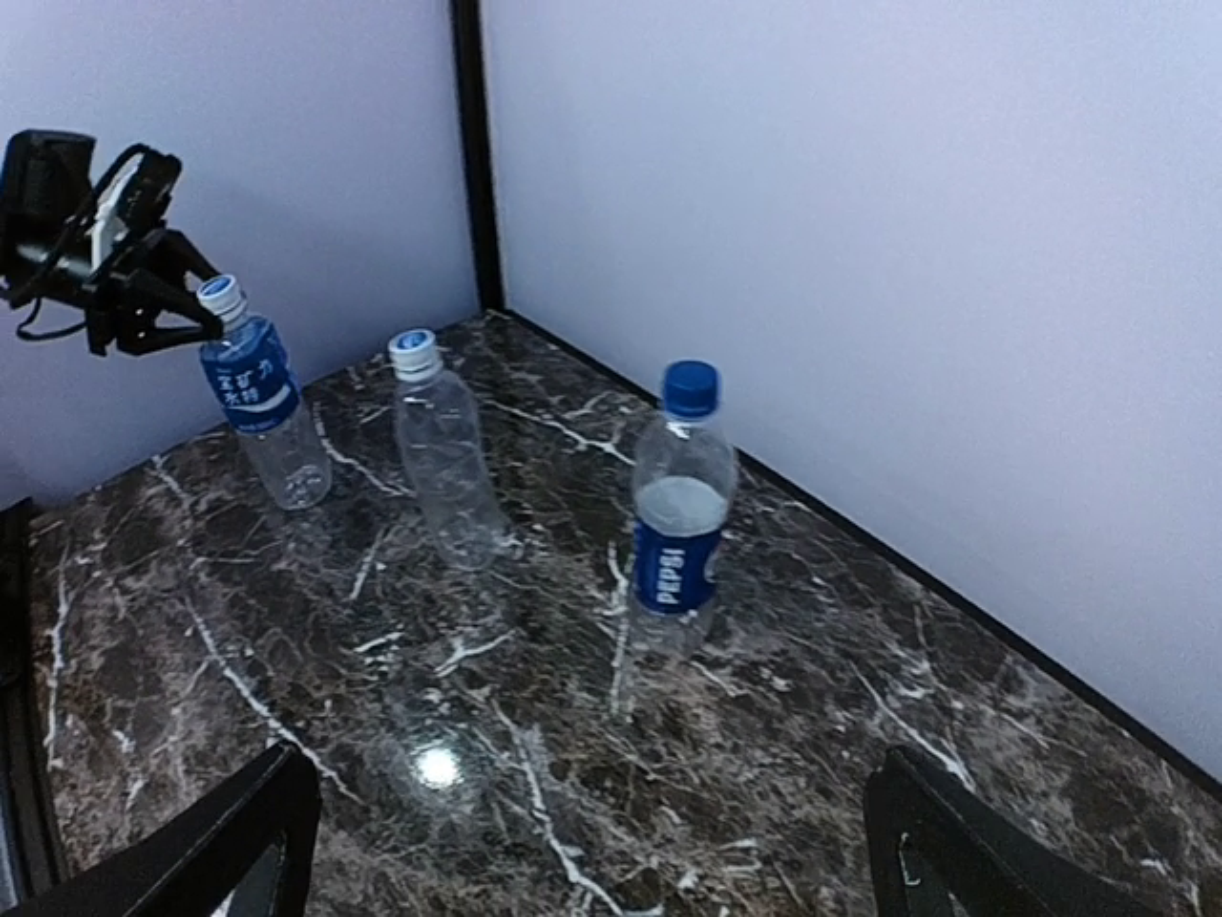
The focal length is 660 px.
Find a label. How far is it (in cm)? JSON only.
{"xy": [673, 568], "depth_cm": 39.9}
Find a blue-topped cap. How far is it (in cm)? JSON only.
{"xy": [690, 386], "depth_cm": 33.6}
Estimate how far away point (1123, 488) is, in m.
0.364
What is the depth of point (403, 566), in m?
0.550
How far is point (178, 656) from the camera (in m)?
0.465
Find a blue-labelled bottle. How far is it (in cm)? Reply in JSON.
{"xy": [684, 478], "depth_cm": 35.9}
